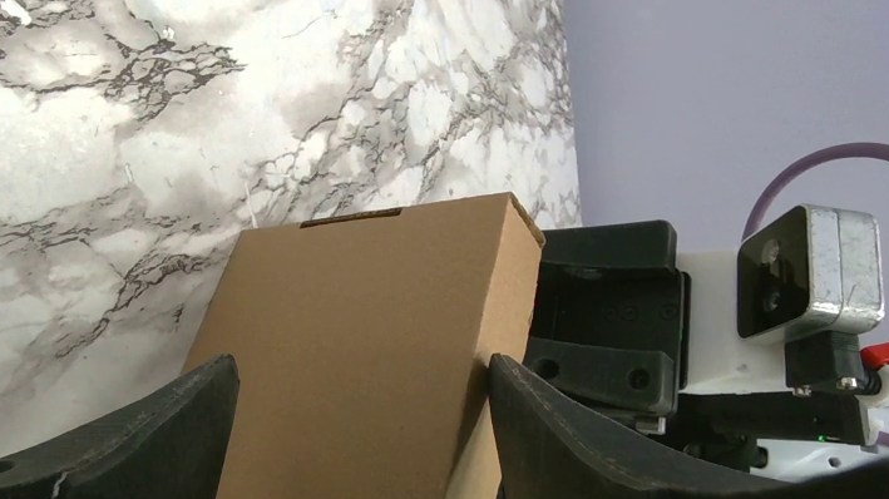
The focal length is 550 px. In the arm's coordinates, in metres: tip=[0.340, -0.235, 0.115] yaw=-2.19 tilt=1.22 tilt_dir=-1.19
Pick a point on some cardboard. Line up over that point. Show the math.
Cardboard: pixel (371, 302)
Spot straight below the gripper: (146, 353)
Gap right in the picture ≈ 0.024 m
Gap up in the picture ≈ 0.018 m
Picture right, in the arm's axes = (cos(yaw), sin(yaw)) = (cos(-2.19), sin(-2.19)) = (-0.580, -0.814)
Picture up, in the arm's axes = (-sin(yaw), cos(yaw)) = (0.814, -0.580)
Move = gap right × picture right + gap up × picture up = 0.024 × (-0.580, -0.814) + 0.018 × (0.814, -0.580) = (0.001, -0.030) m
Goal = tip + move = (0.340, -0.235) + (0.001, -0.030) = (0.341, -0.265) m
Distance to move = √(0.001² + (-0.030)²) = 0.030 m
Lined up already (within 0.02 m)? 0.030 ≥ 0.02, so no
